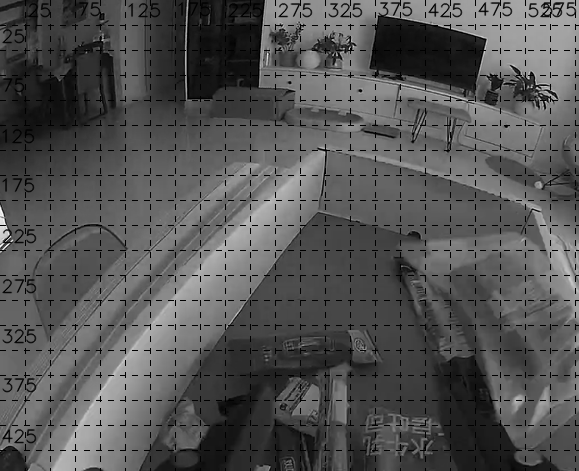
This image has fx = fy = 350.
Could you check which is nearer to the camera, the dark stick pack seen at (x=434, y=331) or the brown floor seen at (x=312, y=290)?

dark stick pack

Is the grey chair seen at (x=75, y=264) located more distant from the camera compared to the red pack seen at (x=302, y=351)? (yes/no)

yes

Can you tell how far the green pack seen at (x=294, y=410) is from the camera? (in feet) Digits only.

0.8

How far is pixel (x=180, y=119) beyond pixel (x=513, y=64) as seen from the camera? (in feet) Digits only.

2.6

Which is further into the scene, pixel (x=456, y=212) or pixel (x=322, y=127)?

pixel (x=322, y=127)

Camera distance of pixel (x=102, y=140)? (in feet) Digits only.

8.8

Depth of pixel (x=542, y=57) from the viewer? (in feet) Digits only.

6.5

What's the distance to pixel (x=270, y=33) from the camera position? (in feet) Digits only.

8.8

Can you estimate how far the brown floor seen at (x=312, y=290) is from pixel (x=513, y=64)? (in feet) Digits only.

9.4

